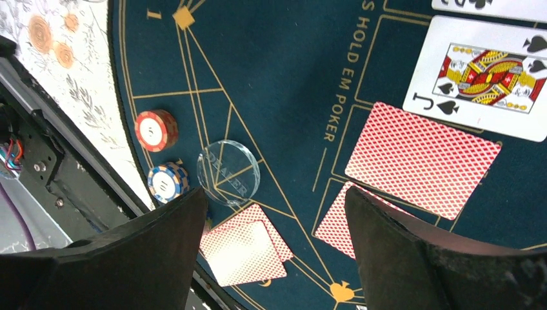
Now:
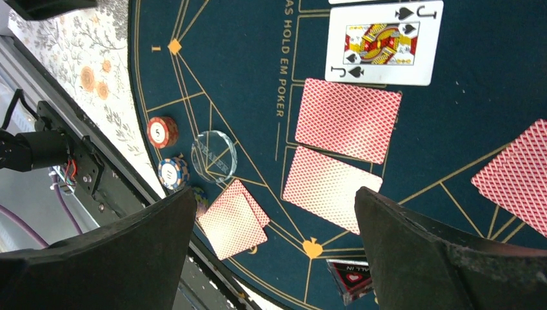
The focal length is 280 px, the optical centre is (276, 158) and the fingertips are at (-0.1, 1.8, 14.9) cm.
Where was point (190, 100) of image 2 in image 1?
[200, 95]
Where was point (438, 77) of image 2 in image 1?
out of view
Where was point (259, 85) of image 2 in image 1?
[306, 96]
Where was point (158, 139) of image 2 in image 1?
[151, 139]
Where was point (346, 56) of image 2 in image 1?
[439, 84]
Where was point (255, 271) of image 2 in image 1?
[264, 304]
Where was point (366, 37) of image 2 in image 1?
[474, 66]
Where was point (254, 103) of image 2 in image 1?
[294, 118]
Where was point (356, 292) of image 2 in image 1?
out of view
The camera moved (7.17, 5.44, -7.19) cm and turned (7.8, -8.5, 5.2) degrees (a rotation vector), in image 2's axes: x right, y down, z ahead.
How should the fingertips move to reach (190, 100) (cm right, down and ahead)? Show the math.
Match in image 1: (200, 95)
Lens distortion: small
With the camera's turn undone = (200, 95) rotated by (-7.8, 8.5, -5.2) degrees = (241, 140)
Disparity in x = 241 - 190 = 51 px
Pixels from centre = 241 - 276 = -35 px
Depth = (focal length * move right - pixels from centre * move ahead) / disparity = (280 * 7.17 - (-35) * (-7.19)) / 51 = (2007.6 - 251.65) / 51 = 1755.95 / 51 = 34.4 cm
Right of the camera = (x - centre x) * depth / focal length = (190 - 276) * 34.4 / 280 = -10.6 cm
Down from the camera = (y - centre y) * depth / focal length = (100 - 158) * 34.4 / 280 = -7.1 cm
Offset = (right, down, depth) - fingertips = (-10.6, -7.1, 34.4) - (-0.1, 1.8, 14.9) = (-10.5, -8.9, 19.5) cm
Would closing now pinch that exact spot? no
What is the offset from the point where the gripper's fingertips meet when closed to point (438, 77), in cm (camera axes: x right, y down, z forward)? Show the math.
Match in image 1: out of view, so can't triangulate
Depth ~ 21.9 cm
Right of the camera = (x - centre x) * depth / focal length = (438 - 276) * 21.9 / 280 = 12.7 cm
Down from the camera = (y - centre y) * depth / focal length = (77 - 158) * 21.9 / 280 = -6.3 cm
Offset = (right, down, depth) - fingertips = (12.7, -6.3, 21.9) - (-0.1, 1.8, 14.9) = (12.8, -8.1, 7.0) cm
Would closing now pinch that exact spot? no
